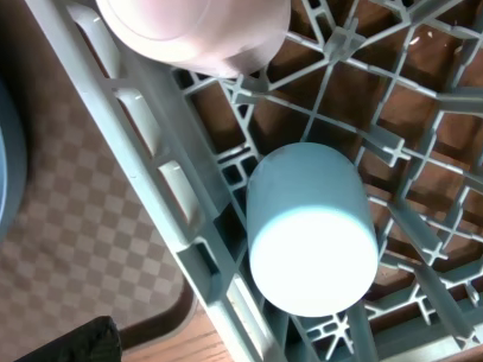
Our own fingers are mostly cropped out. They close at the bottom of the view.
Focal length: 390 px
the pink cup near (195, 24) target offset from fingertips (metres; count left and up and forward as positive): (+0.039, +0.074, +0.087)
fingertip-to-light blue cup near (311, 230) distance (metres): 0.075
